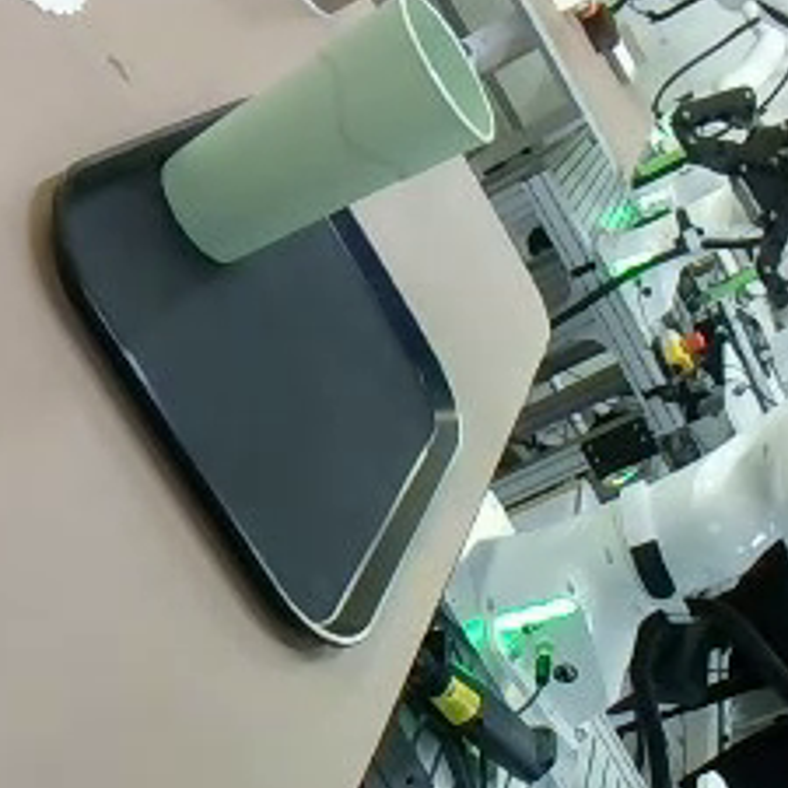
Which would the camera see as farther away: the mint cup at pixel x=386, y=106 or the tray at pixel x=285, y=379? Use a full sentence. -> Of the mint cup at pixel x=386, y=106 and the tray at pixel x=285, y=379, the camera is farther from the tray.
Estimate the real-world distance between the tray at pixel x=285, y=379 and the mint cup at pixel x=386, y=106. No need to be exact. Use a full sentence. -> The tray at pixel x=285, y=379 and the mint cup at pixel x=386, y=106 sit about 17 centimetres from each other.
